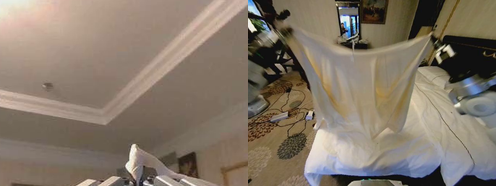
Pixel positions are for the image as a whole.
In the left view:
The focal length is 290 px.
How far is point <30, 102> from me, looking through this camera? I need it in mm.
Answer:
roughly 2476 mm
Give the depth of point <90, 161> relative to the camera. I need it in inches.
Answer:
roughly 137.3 in
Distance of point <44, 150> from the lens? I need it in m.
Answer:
roughly 3.241 m
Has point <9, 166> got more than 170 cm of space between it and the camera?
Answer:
yes
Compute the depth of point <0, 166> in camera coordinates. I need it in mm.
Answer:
roughly 2977 mm
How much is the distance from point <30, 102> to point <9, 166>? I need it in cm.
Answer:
roughly 99.6 cm
